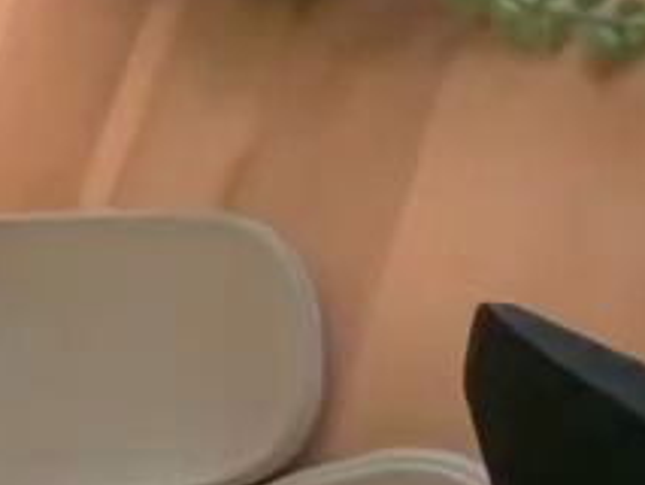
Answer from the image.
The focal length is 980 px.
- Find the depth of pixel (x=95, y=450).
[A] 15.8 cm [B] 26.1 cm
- B
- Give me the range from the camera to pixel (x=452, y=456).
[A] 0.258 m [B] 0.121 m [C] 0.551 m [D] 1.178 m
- A
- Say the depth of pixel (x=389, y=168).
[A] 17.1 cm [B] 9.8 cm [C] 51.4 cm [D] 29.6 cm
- D
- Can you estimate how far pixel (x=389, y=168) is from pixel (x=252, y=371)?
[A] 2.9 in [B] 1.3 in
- A
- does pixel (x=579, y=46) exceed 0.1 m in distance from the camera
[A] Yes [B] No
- A
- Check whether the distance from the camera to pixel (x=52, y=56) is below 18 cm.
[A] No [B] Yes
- A
